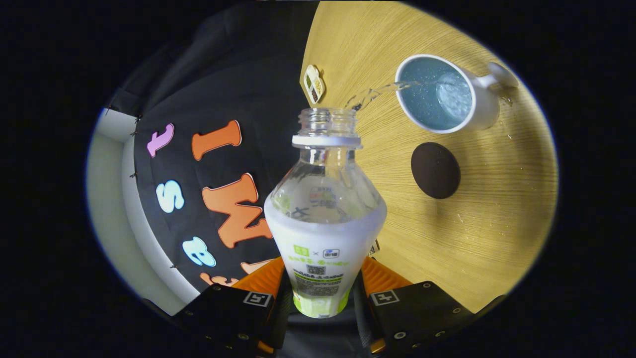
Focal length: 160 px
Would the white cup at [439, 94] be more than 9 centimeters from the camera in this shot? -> yes
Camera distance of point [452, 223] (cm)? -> 22.7
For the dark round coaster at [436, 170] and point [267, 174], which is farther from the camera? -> point [267, 174]
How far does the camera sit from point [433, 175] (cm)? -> 25.3
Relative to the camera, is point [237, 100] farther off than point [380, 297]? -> yes
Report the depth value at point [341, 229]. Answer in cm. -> 6.4
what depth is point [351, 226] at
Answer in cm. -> 6.6
